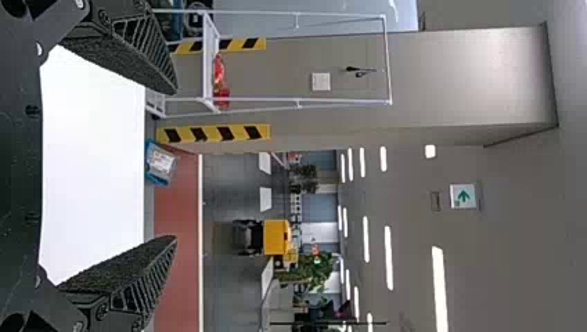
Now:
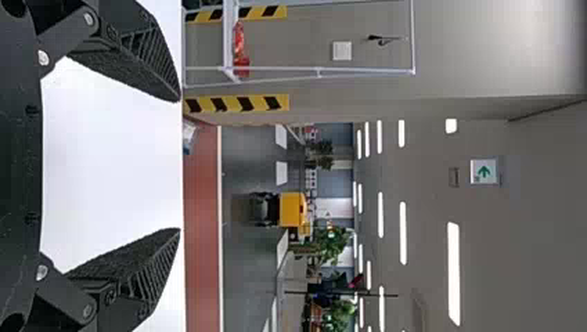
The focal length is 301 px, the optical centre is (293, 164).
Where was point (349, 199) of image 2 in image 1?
[334, 224]
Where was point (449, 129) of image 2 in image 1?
[428, 154]
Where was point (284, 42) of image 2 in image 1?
[264, 73]
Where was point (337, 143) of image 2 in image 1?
[321, 167]
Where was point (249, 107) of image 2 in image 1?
[230, 136]
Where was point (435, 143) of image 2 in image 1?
[416, 167]
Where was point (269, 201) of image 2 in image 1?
[252, 228]
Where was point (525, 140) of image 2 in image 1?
[500, 165]
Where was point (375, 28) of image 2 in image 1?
[353, 60]
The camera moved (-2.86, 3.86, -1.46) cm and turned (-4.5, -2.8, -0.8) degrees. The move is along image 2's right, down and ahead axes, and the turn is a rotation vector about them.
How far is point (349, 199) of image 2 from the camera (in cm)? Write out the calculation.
In image 1: (334, 224)
Lens distortion: small
With the camera's turn undone = (334, 224) rotated by (4.5, 2.8, 0.8) degrees = (348, 201)
Shift in y = 201 - 199 = 2 px, too small to triangulate
Depth ≈ 1243.6 cm
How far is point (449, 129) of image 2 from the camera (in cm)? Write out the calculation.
In image 1: (428, 154)
Lens distortion: small
With the camera's turn undone = (428, 154) rotated by (4.5, 2.8, 0.8) degrees = (447, 132)
Shift in y = 132 - 129 = 3 px, too small to triangulate
Depth ≈ 385.4 cm
